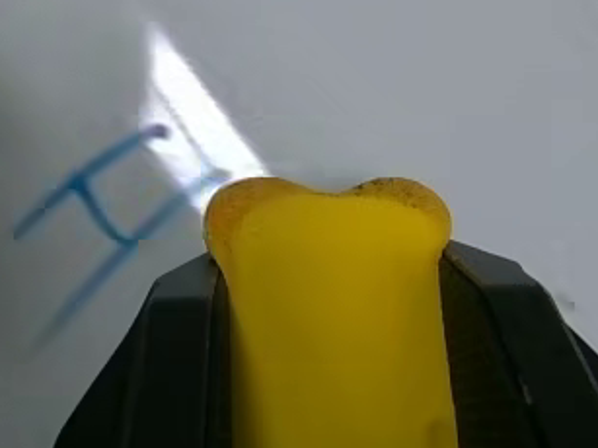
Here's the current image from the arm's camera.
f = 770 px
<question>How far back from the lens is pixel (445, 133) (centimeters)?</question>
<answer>13.0</answer>
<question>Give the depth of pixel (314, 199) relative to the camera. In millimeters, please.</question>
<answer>97</answer>
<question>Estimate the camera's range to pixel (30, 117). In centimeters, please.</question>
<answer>13.1</answer>
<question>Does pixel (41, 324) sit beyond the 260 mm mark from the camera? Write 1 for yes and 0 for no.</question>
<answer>0</answer>
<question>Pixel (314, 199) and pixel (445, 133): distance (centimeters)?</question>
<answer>4.1</answer>
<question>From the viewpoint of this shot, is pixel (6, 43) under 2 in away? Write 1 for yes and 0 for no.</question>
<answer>0</answer>
